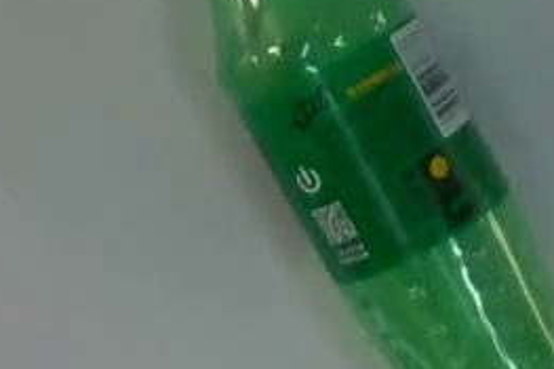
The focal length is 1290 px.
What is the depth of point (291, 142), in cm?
37.0
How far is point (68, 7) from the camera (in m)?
0.40
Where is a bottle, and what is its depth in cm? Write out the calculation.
Position in the image: (344, 91)
Edge pixels: (299, 216), (470, 120)
Size in the image = √((470 - 299)² + (216 - 120)²) = 196 px
Real size ≈ 5.7 cm
Depth = focal length × real size / size in the image = 1290 × 5.7 / 196 = 37.5 cm
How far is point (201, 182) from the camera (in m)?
0.41
